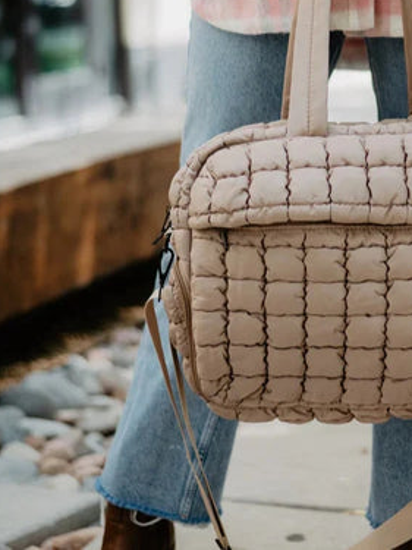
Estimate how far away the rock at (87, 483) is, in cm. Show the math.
Endpoints: (79, 481), (98, 481)
Real span ≈ 4.4 cm
Span in the image = 98 − 79 = 19 px
Focal length ≈ 1260 px
Distance from the camera = focal length × real span ÷ span in the image = 1260 × 4.4 ÷ 19 = 291.8 cm
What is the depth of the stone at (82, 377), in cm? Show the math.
Endpoints: (68, 358), (99, 394)
Real span ≈ 13.8 cm
Span in the image = √((99 − 68)² + (394 − 358)²) = 48 px
Distance from the camera = focal length × real span ÷ span in the image = 1260 × 13.8 ÷ 48 = 362.2 cm
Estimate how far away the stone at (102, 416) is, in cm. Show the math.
Endpoints: (76, 423), (120, 416)
Real span ≈ 11.5 cm
Span in the image = √((120 − 76)² + (423 − 416)²) = 45 px
Distance from the camera = focal length × real span ÷ span in the image = 1260 × 11.5 ÷ 45 = 322.0 cm
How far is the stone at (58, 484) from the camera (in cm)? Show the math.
Endpoints: (38, 483), (79, 483)
Real span ≈ 9.3 cm
Span in the image = 79 − 38 = 41 px
Distance from the camera = focal length × real span ÷ span in the image = 1260 × 9.3 ÷ 41 = 285.8 cm
